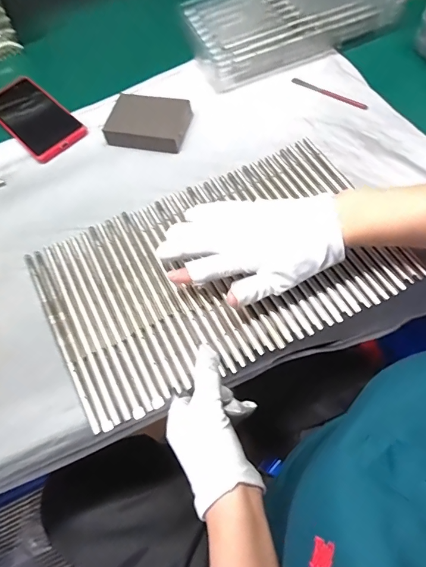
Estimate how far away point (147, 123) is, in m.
0.482
